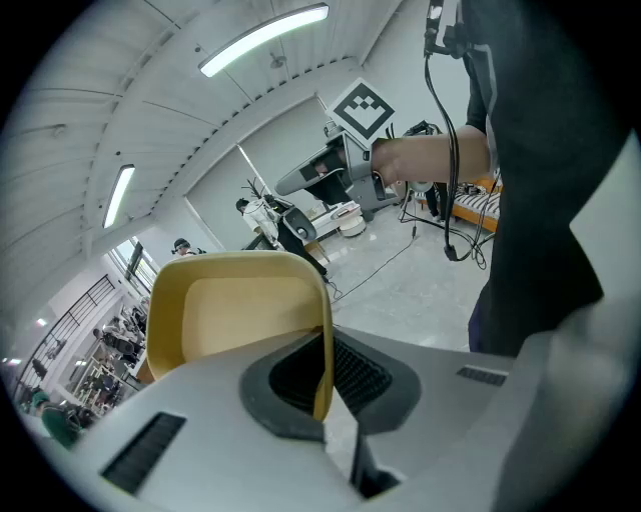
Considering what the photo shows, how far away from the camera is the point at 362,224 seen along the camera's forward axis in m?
2.495

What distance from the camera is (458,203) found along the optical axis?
1252mm

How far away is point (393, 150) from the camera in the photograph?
0.552 ft

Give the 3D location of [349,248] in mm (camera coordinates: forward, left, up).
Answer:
(2333, -425, 85)

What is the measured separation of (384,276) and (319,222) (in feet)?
5.478

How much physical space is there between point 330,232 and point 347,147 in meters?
2.944

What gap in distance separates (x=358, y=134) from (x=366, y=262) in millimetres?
1814

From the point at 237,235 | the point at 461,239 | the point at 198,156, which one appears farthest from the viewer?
the point at 237,235

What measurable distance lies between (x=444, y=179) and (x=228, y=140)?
333.1 cm

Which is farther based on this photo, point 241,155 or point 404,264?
point 241,155

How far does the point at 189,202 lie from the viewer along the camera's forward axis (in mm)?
2608

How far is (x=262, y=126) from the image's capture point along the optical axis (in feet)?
7.137

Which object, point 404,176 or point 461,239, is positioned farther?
point 461,239

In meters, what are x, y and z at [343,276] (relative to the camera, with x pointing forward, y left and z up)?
(1.877, -0.267, -0.286)

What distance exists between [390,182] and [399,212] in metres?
2.636

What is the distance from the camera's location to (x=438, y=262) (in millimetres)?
1273

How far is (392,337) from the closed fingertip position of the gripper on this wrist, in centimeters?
118.8

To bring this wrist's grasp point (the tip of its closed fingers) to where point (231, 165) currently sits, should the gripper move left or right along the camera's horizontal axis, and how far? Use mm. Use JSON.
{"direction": "left", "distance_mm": 1757}

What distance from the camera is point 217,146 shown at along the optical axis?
2096mm

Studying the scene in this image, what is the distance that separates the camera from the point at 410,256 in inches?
60.78

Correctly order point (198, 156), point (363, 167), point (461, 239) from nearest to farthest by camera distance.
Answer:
1. point (363, 167)
2. point (461, 239)
3. point (198, 156)

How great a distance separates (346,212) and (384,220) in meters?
0.680

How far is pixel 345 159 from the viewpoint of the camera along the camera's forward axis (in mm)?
180

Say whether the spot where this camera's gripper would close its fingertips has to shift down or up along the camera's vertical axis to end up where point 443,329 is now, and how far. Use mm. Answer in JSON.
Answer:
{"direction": "down", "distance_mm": 479}

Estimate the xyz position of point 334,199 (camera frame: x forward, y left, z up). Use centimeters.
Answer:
(25.3, -2.1, 9.5)

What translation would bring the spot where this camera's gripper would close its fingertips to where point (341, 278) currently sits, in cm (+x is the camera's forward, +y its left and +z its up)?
(175.6, -23.2, -25.6)

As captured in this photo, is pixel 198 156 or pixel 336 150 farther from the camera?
pixel 198 156
